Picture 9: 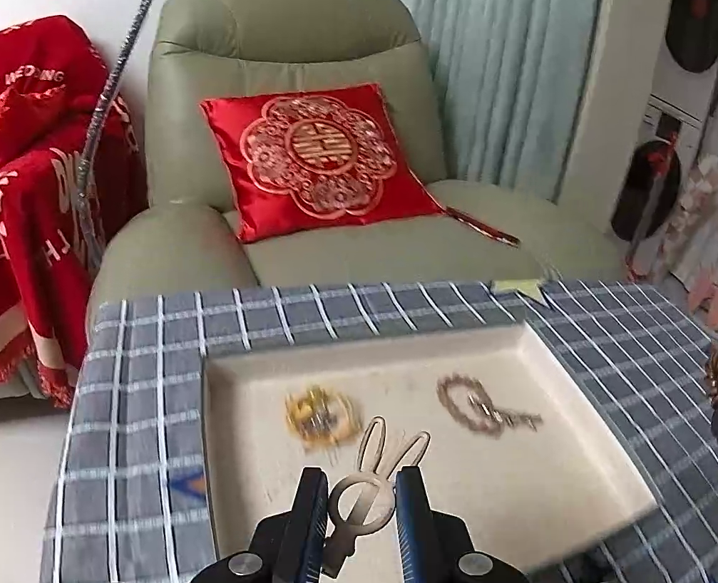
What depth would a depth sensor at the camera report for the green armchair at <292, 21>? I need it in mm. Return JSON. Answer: {"answer_mm": 948}
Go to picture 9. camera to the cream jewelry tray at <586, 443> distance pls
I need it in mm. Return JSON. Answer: {"answer_mm": 306}
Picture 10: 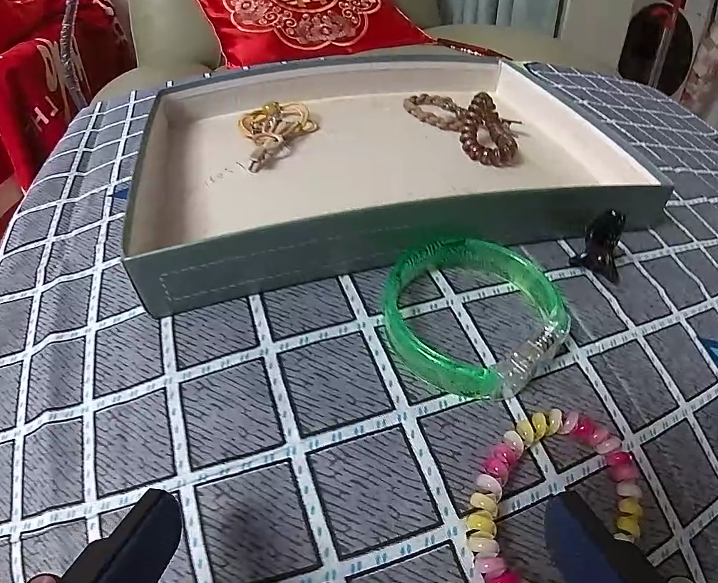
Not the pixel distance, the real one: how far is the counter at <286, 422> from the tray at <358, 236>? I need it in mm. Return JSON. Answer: {"answer_mm": 77}
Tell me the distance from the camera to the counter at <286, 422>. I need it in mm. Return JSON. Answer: {"answer_mm": 142}
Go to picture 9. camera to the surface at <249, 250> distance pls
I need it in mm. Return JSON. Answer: {"answer_mm": 762}
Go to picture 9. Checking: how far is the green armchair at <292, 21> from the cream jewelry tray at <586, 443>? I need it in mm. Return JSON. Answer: {"answer_mm": 1083}
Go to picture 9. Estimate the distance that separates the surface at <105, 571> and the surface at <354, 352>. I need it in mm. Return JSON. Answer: {"answer_mm": 244}
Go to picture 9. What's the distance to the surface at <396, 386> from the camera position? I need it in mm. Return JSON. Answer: {"answer_mm": 343}
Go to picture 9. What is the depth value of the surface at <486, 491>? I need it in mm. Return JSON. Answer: {"answer_mm": 265}
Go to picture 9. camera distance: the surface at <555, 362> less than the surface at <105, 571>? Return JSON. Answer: {"answer": false}
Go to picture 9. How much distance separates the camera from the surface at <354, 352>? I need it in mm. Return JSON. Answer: {"answer_mm": 346}
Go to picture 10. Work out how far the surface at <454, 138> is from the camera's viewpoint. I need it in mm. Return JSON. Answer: {"answer_mm": 282}
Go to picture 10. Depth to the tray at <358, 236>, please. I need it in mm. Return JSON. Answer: {"answer_mm": 175}
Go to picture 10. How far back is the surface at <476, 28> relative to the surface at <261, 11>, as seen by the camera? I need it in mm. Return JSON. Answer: {"answer_mm": 167}
